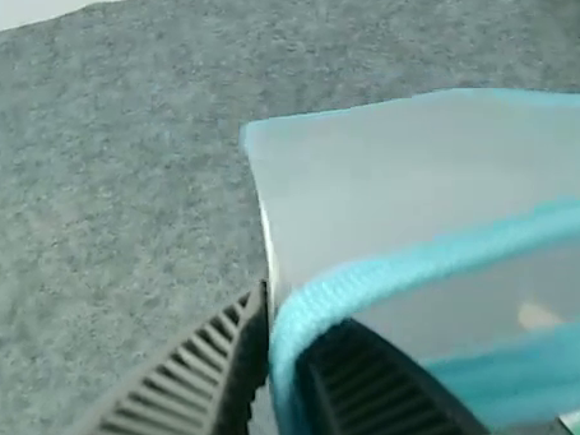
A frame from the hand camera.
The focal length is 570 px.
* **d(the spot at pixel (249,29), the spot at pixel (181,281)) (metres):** 0.162
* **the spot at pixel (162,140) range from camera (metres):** 0.312
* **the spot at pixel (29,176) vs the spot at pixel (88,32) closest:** spot at pixel (29,176)
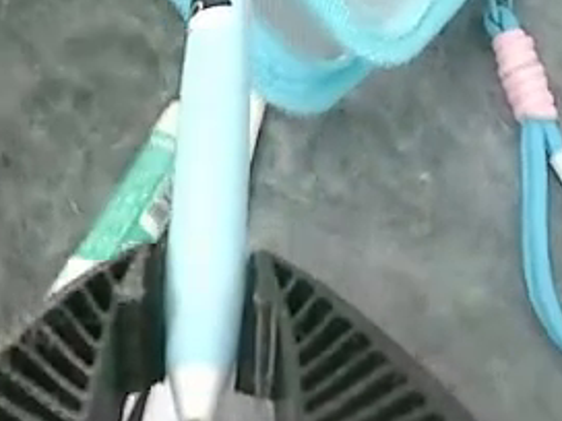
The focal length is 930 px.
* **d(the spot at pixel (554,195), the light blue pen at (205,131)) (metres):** 0.216
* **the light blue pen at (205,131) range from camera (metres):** 0.146
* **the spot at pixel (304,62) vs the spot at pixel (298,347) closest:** spot at pixel (298,347)
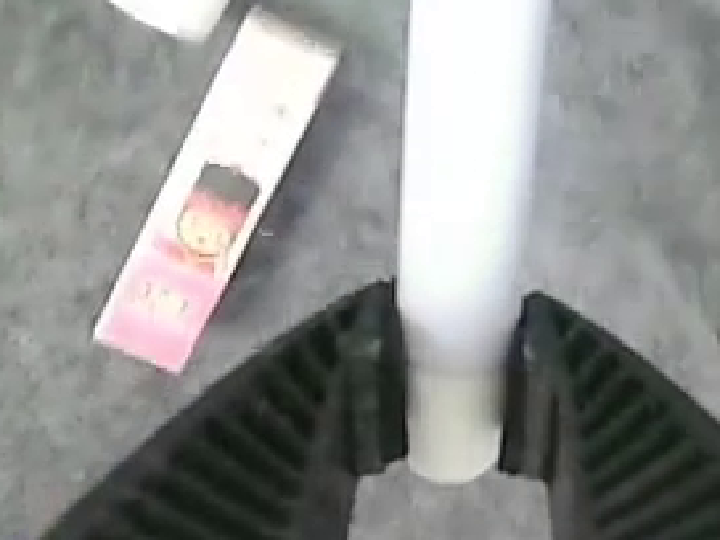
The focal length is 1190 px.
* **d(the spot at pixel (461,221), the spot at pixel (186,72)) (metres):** 0.095
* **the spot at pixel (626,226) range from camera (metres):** 0.209
